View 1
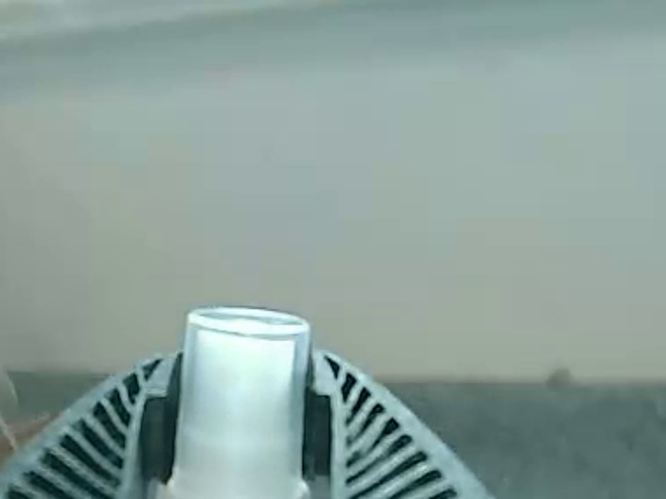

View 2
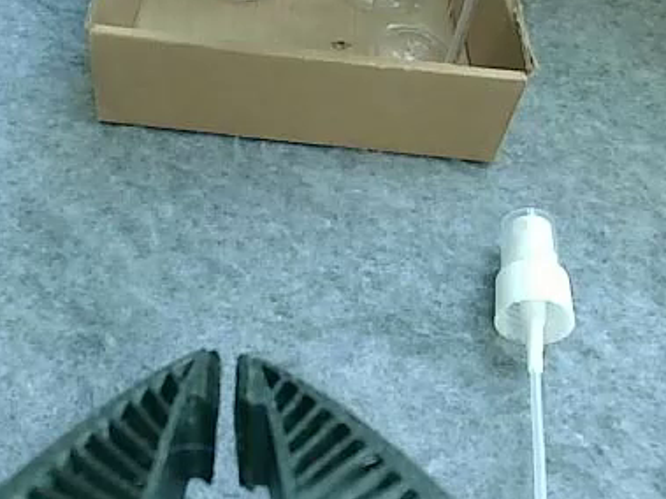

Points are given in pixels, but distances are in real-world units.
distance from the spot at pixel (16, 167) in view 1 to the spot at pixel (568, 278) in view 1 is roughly thirty-seven centimetres
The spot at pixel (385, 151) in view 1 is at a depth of forty-seven centimetres.
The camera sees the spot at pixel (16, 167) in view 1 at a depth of fifty-four centimetres.
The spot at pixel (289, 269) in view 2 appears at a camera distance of twenty-six centimetres.
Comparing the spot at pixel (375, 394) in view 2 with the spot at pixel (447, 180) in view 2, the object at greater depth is the spot at pixel (447, 180) in view 2.
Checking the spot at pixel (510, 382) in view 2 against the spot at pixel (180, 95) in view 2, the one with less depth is the spot at pixel (510, 382) in view 2.
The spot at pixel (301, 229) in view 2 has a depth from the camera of twenty-seven centimetres.
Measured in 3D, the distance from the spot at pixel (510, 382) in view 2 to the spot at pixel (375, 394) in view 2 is four centimetres.
